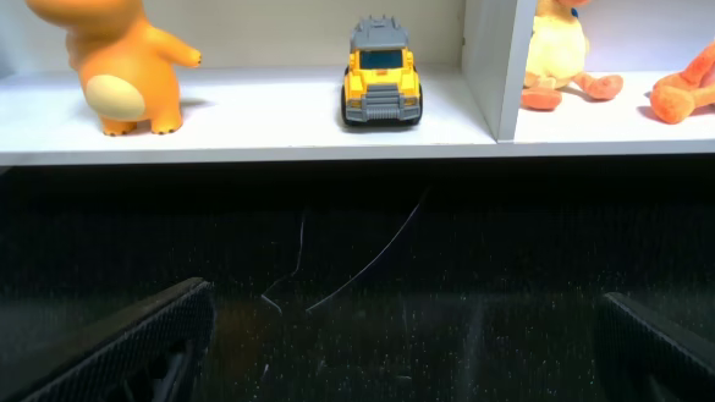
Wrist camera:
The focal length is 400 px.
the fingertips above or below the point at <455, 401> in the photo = above
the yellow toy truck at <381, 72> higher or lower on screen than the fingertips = higher
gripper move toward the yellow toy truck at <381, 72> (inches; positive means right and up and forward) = [-0.6, 0.8, 8.9]
